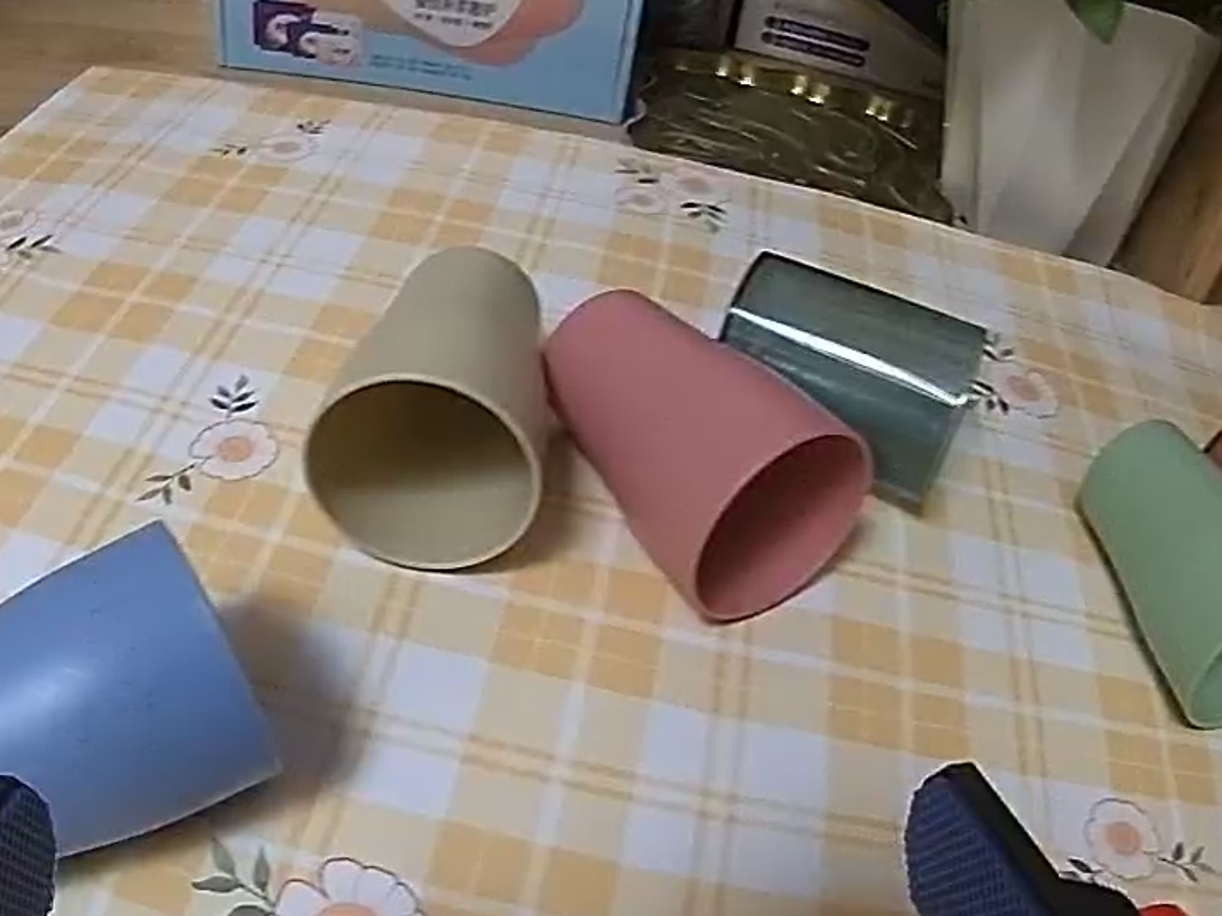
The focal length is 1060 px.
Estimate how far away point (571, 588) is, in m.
0.339
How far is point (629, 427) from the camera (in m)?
0.327
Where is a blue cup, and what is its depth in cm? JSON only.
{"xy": [103, 684], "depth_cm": 22.4}
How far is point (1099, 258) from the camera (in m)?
0.563
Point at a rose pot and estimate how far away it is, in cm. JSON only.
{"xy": [1059, 126], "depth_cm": 49.8}
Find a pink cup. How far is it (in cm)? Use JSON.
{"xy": [743, 452], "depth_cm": 29.3}
